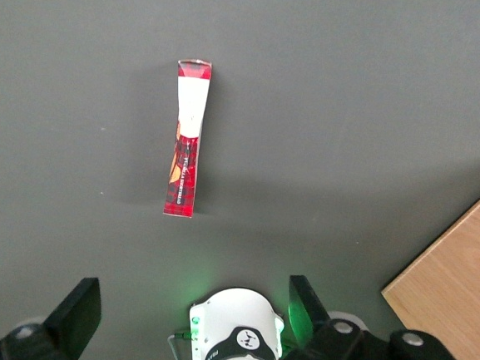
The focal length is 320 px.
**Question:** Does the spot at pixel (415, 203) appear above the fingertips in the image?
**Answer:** Yes.

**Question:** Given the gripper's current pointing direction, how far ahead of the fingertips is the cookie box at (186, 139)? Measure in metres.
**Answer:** Around 0.262 m forward.

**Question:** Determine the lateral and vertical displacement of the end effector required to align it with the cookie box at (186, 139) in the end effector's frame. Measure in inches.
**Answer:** You'd move 0.9 in left and 2.3 in up.

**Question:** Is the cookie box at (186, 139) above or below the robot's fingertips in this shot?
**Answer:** In the shot, the cookie box at (186, 139) is above the robot's fingertips.

